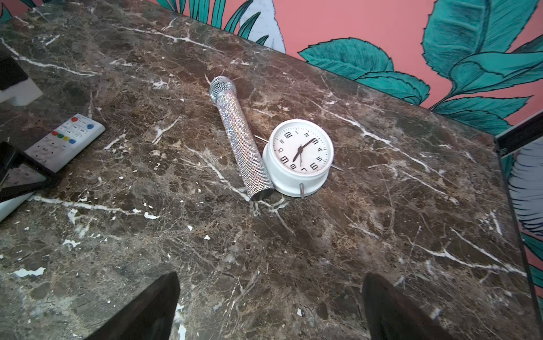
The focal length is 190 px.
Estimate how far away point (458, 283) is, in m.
0.277
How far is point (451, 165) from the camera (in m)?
0.383
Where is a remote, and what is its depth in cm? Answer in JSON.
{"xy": [57, 148], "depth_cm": 28.4}
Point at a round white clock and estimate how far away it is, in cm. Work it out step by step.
Position in the image: (298, 150)
Endpoints: (284, 194), (310, 121)
Size in pixels = sqrt((310 - 284)^2 + (194 - 121)^2) = 77 px
True size: about 11.8 cm
Distance from the camera = focal length * true size / size in pixels = 190 * 11.8 / 77 = 29.1 cm
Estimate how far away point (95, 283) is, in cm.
22.7
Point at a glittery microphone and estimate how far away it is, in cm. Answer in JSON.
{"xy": [255, 176], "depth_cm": 27.5}
